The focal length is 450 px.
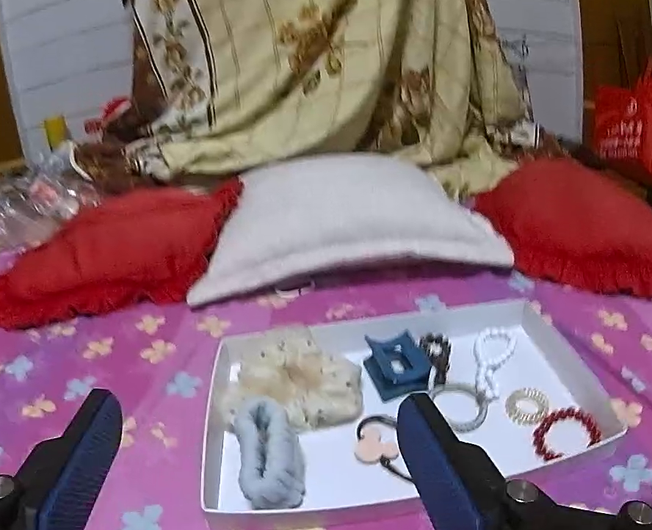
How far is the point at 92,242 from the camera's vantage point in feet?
1.961

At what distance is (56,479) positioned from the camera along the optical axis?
0.066 metres

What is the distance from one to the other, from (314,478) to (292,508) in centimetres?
3.3

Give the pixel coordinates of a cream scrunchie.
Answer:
(299,377)

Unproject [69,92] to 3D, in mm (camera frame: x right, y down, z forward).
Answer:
(-723, -517, 1096)

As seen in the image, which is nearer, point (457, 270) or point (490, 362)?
point (490, 362)

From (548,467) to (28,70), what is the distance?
4.849 feet

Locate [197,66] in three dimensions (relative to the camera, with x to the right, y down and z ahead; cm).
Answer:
(-30.8, -50.6, 103.3)

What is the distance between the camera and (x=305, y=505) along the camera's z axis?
29.9 cm

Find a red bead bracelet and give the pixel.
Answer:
(567, 432)

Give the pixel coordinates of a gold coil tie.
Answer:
[526,404]

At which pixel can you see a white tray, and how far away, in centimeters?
(569, 351), 38.8 centimeters

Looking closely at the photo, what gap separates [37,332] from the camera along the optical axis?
522 mm

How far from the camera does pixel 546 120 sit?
1268mm

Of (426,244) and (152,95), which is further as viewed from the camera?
(152,95)

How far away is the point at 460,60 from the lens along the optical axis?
3.318 feet

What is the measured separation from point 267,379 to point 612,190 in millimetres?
595

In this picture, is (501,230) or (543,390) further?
(501,230)

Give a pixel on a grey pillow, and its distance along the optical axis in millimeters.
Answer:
[352,226], 570 millimeters

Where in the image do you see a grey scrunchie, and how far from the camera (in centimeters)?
(267, 462), 28.1 centimeters

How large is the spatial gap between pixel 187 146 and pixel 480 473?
3.246ft

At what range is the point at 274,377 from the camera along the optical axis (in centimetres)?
38.9

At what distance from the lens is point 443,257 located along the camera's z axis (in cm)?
56.0
